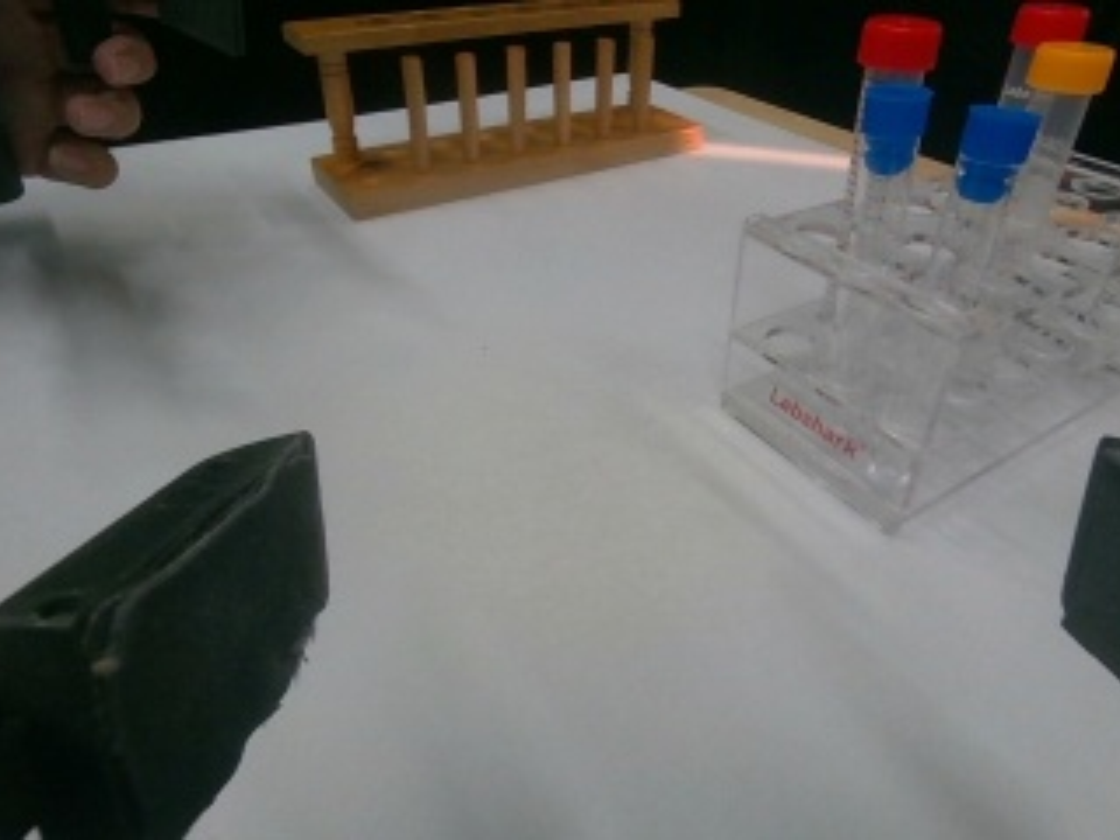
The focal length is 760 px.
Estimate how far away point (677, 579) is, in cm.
21.3
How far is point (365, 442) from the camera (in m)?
0.258
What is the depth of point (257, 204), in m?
0.416
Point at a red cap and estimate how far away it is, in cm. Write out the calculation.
Position in the image: (901, 36)
Endpoints: (863, 40), (936, 45)
Size in pixels = sqrt((936 - 863)**2 + (45 - 40)**2) = 73 px
Actual size ~ 2.0 cm
Depth = focal length * actual size / size in pixels = 760 * 2.0 / 73 = 20.8 cm
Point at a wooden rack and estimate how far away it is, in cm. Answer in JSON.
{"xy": [428, 169], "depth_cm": 42.2}
